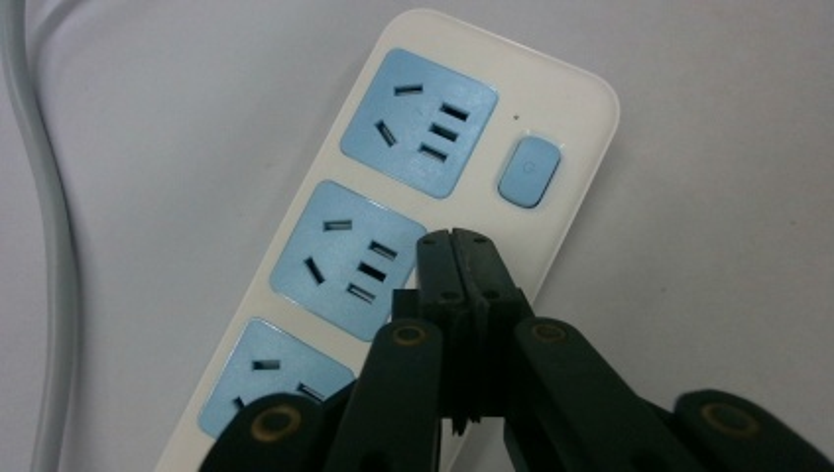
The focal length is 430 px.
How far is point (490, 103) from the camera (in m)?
0.117
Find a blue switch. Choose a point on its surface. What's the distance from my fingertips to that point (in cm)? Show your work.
Where the fingertips would meet: pixel (453, 264), depth ≈ 11.4 cm
Blue switch: pixel (530, 170), depth ≈ 11.2 cm
Forward = object depth − fingertip depth = 11.2 − 11.4 = -0.2 cm
Right of the fingertips ≈ 2.0 cm
Down from the fingertips ≈ -2.5 cm
Total distance = √(forward² + right² + down²) = √((-0.2)² + 2.0² + (-2.5)²) = 3.2 cm
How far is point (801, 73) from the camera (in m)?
0.134
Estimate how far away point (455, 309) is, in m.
0.076
